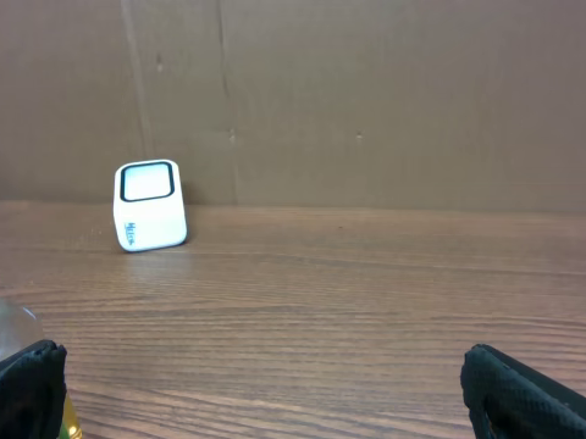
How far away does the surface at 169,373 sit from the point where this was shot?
about 33 centimetres
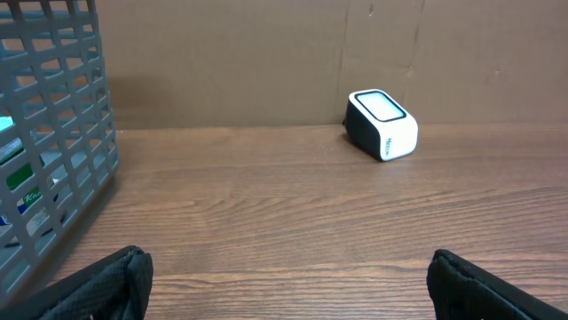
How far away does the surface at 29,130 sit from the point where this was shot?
about 23 centimetres
